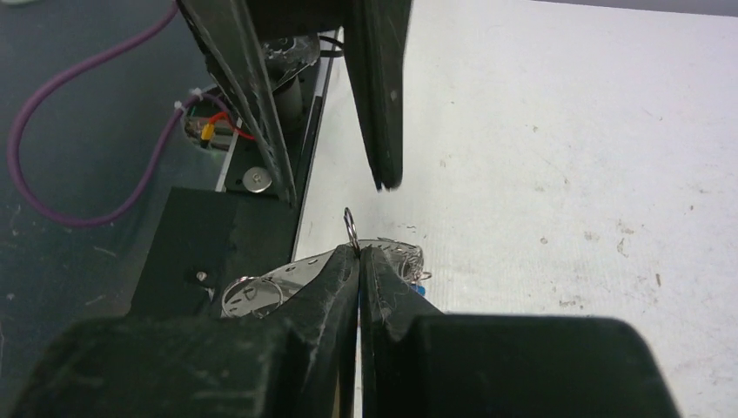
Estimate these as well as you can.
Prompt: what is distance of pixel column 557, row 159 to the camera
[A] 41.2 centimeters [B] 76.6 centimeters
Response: A

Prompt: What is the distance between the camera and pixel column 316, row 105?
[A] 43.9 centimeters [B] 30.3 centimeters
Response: A

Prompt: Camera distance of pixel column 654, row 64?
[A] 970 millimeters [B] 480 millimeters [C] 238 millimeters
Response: B

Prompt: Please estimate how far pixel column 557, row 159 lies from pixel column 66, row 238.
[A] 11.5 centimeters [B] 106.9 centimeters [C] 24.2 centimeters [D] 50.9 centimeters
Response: D

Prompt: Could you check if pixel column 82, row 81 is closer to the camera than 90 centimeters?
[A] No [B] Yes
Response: B

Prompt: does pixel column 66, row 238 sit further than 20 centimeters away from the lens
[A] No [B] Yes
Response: B

